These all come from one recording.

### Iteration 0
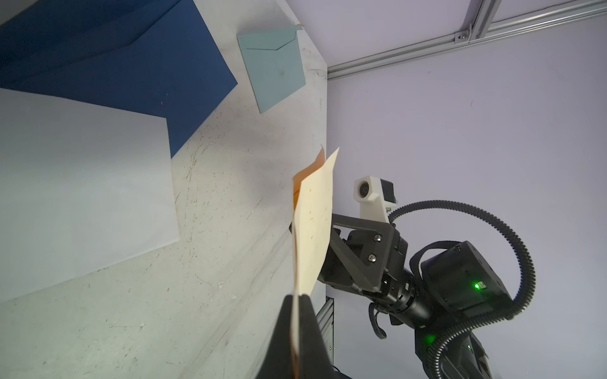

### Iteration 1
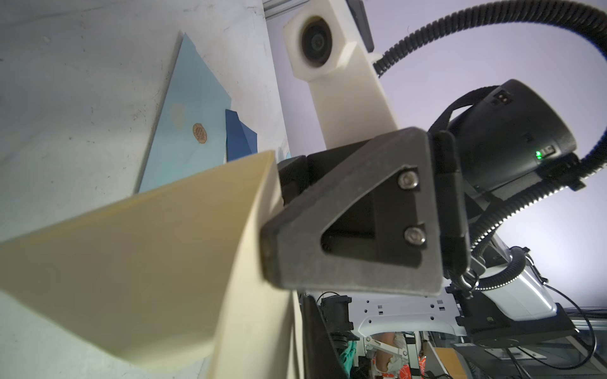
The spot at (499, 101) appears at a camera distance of 13.9 cm.
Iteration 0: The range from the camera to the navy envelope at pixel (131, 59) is 19.8 cm.
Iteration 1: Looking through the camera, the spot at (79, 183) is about 15.6 cm away.
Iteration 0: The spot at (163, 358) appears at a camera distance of 22.8 cm.
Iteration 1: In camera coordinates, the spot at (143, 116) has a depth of 21.1 cm.
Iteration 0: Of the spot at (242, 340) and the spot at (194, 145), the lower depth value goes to the spot at (194, 145).
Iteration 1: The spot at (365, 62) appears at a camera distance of 10.4 cm.
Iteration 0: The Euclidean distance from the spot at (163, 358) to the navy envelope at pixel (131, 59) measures 28.6 cm.
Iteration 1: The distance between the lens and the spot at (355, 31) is 10.5 cm.
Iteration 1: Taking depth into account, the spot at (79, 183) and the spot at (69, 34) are 10.7 cm apart.
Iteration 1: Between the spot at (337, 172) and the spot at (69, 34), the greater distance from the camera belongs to the spot at (69, 34).
